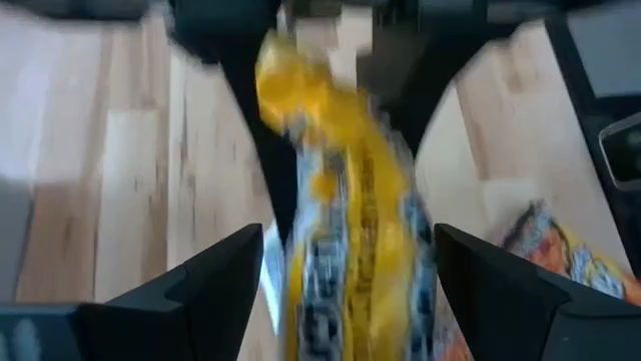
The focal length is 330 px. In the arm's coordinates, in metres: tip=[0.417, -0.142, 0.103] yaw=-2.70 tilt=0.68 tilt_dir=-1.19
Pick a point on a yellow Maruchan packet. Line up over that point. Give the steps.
Yellow Maruchan packet: at (371, 245)
Going straight down, the gripper lands at: (330, 266)
Offset right in the image ≈ -0.001 m
Offset up in the image ≈ -0.007 m (measured parallel to the ground, though from here the point appears above the landing spot)
Image right, in the arm's axes = (cos(yaw), sin(yaw)) = (cos(-2.70), sin(-2.70)) = (-0.904, -0.427)
Image up, in the arm's axes = (-sin(yaw), cos(yaw)) = (0.427, -0.904)
Move = offset right · image right + offset up · image up = -0.001 · (-0.904, -0.427) + (-0.007) · (0.427, -0.904) = (-0.002, 0.007) m
Target = tip + move = (0.417, -0.142) + (-0.002, 0.007) = (0.415, -0.135) m
Distance to move = √((-0.002)² + 0.007²) = 0.007 m
Lined up already (within 0.02 m)? 0.007 < 0.02, so yes
